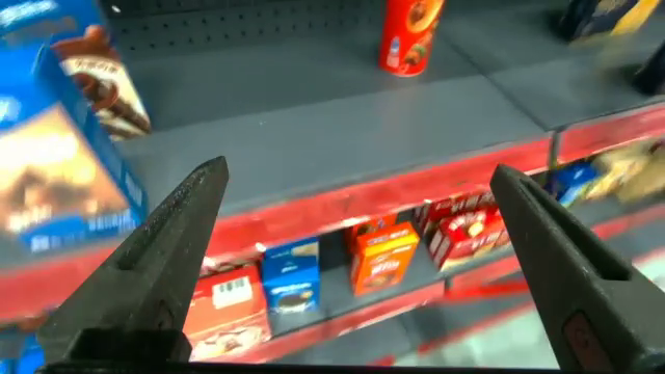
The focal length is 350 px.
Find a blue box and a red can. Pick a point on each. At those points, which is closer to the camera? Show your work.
Blue box: pixel (289, 271), depth ≈ 58.0 cm
Red can: pixel (398, 42), depth ≈ 43.2 cm
Comparison: 43.2 < 58.0
Answer: red can
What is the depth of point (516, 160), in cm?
39.5
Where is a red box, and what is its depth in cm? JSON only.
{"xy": [470, 233], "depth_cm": 68.0}
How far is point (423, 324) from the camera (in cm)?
104.0
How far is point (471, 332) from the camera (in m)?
1.099
